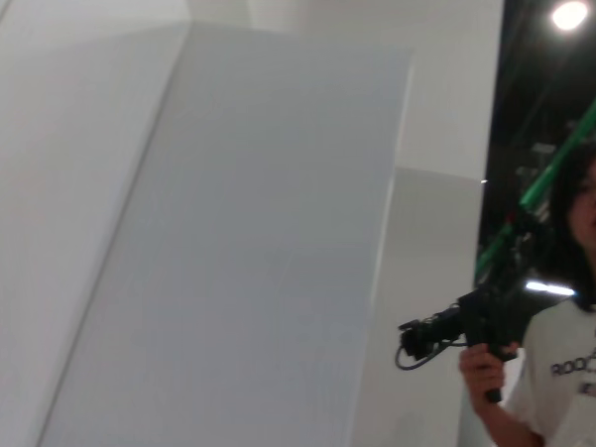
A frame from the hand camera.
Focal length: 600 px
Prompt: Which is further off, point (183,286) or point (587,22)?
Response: Point (587,22) sits farther back.

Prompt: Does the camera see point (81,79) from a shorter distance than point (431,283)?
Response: yes

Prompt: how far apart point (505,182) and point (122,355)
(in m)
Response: About 5.42 m apart.

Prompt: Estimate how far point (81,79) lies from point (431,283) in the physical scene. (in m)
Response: It comes to 1.42 m.

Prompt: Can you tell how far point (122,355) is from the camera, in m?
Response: Estimated at 0.82 m.

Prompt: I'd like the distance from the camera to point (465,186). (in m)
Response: Estimated at 2.06 m.

